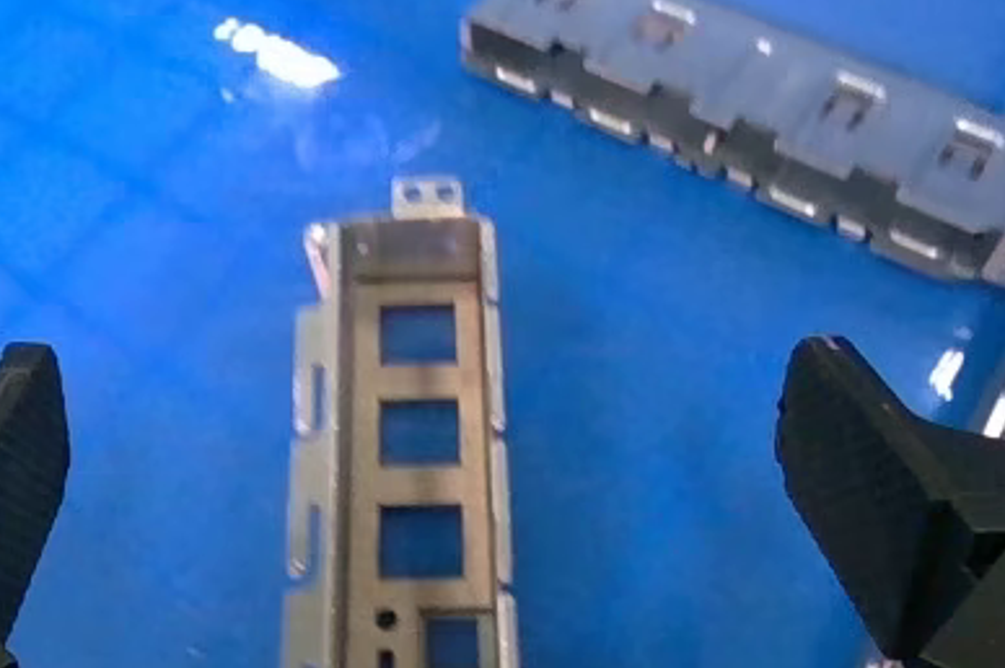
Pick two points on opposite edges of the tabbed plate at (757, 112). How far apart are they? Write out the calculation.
Real size: about 3.0 cm
Opposite edges: (736, 186), (798, 32)
Size in the image = sqrt((798 - 736)^2 + (186 - 32)^2) = 166 px
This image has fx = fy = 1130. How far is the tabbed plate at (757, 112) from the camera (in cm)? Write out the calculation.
Depth = focal length * real size / size in the image = 1130 * 3.0 / 166 = 20.4 cm
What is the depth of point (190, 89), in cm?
24.8
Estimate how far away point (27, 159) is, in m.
0.242
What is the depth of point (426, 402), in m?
0.184
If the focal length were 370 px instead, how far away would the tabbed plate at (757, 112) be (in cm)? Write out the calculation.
Depth = focal length * real size / size in the image = 370 * 3.0 / 166 = 6.7 cm
